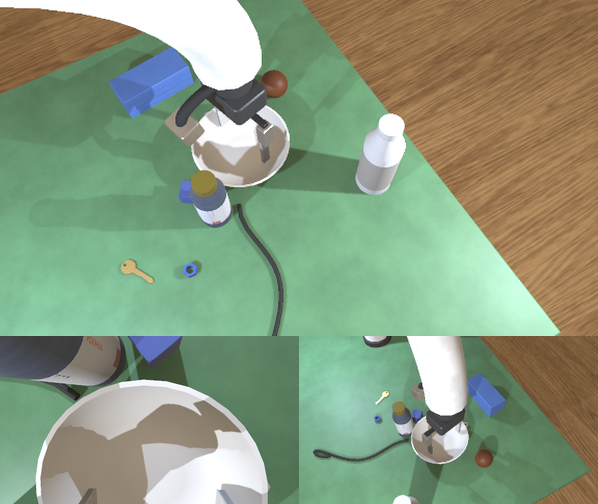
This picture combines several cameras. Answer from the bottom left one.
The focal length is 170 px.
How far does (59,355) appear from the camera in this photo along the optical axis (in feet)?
0.190

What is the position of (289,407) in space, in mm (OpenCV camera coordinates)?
(99, -9, 120)

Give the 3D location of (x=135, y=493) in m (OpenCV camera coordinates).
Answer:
(-0.011, 0.059, 0.137)

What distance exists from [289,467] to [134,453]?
117mm

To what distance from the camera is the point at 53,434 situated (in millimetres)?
101

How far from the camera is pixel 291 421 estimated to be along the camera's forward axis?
0.399ft

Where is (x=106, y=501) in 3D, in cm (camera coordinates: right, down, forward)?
(-3.5, 6.6, 13.7)

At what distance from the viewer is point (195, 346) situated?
12.0cm

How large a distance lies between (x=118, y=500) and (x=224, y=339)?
0.475ft

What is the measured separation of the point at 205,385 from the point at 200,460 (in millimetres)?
55

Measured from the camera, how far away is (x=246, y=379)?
120mm

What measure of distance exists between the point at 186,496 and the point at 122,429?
0.237 ft

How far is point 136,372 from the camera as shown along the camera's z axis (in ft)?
0.416

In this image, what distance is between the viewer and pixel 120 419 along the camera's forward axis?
0.122m

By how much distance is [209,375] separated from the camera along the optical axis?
12.2cm

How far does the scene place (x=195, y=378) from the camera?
124 millimetres
